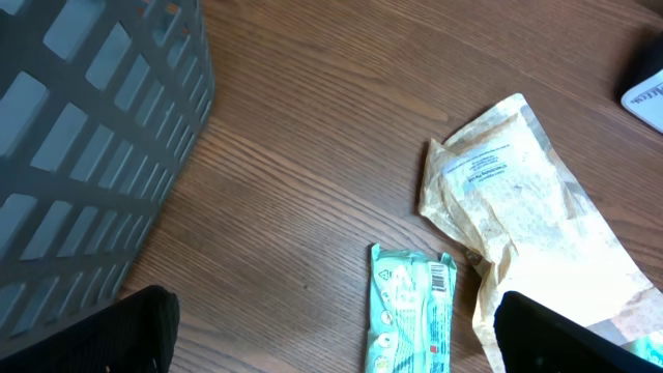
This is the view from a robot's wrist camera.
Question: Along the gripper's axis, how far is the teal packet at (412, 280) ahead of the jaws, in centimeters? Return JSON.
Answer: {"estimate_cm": 15.8}

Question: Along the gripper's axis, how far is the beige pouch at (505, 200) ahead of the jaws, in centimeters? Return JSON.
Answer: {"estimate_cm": 18.5}

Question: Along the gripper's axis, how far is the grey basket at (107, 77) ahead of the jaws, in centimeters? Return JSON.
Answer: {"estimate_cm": 7.5}

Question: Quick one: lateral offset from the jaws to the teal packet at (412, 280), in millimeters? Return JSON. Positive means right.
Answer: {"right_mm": 70}

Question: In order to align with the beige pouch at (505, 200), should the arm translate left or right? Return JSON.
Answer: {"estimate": "right"}

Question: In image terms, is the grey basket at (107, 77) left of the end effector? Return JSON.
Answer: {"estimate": true}

